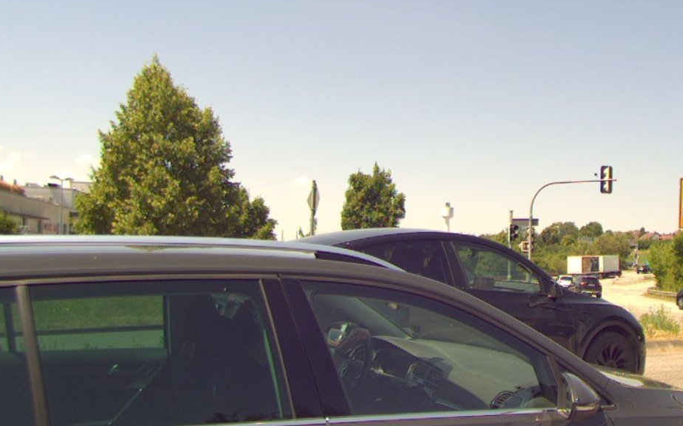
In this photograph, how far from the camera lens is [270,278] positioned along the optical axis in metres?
2.10

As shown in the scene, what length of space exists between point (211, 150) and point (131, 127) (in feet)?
9.41

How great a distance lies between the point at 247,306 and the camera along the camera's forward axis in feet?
6.94

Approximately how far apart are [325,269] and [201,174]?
2565 cm

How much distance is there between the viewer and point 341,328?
3284mm

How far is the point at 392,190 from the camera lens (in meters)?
49.0

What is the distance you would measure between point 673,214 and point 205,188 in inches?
1417

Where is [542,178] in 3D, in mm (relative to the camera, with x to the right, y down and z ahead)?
(10353, -1741, 36337)

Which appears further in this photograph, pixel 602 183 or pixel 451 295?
pixel 602 183

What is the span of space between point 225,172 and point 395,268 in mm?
26252

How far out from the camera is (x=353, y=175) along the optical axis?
4894cm

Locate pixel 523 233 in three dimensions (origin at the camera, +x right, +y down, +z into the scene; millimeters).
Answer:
(9324, 1001, 36320)

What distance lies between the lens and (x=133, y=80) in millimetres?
27571

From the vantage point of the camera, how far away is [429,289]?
237 centimetres

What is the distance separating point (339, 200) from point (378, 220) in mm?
3407

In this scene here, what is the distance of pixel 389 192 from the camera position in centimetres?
4866

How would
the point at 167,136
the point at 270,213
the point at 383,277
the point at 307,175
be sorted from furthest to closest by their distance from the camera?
the point at 270,213 > the point at 167,136 > the point at 307,175 > the point at 383,277

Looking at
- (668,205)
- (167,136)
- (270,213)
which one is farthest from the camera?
(668,205)

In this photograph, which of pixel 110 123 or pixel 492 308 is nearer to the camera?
pixel 492 308

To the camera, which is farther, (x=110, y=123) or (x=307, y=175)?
(x=110, y=123)

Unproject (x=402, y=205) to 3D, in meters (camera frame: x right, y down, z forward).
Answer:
(4.20, -0.50, 49.18)

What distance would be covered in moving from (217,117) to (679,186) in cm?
3590

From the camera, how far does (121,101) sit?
2806 cm
